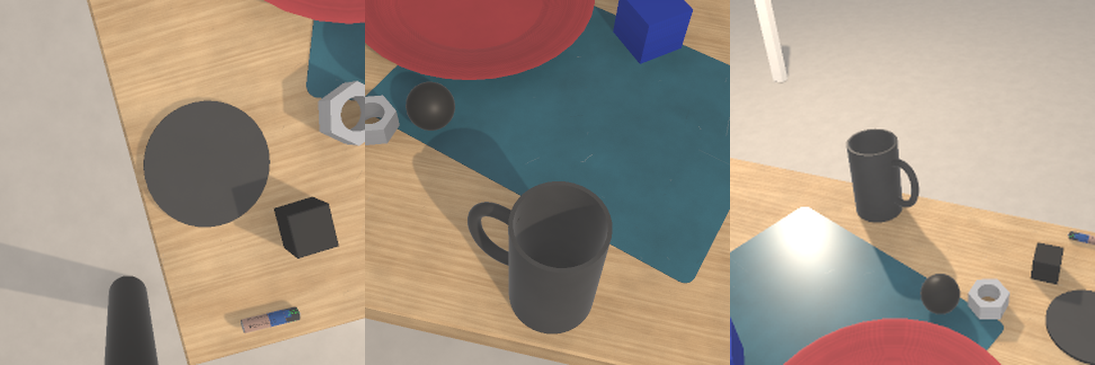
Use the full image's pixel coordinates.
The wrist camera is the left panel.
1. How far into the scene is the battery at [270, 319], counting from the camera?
Somewhere near 37.0 centimeters.
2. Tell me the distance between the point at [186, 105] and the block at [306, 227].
Best guess: 12.0 centimeters.
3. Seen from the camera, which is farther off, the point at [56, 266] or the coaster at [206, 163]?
My answer is the point at [56, 266].
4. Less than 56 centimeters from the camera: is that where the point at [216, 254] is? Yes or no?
Yes.
